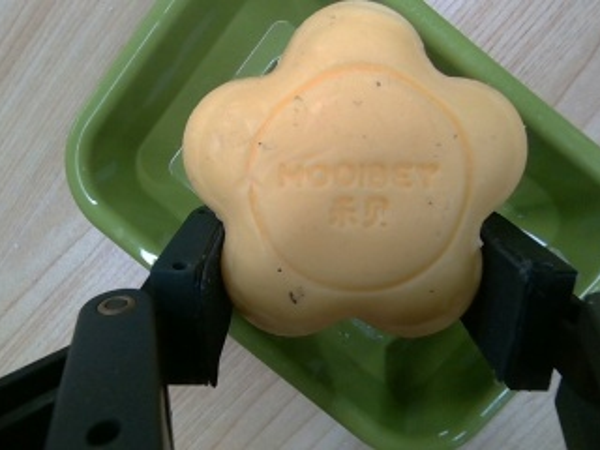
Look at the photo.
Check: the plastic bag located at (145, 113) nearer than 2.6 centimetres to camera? There isn't a plastic bag in this view.
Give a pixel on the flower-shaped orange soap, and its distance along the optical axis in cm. (355, 169), 5.9 centimetres
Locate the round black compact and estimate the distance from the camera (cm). I can't answer that: there isn't a round black compact in the photo.
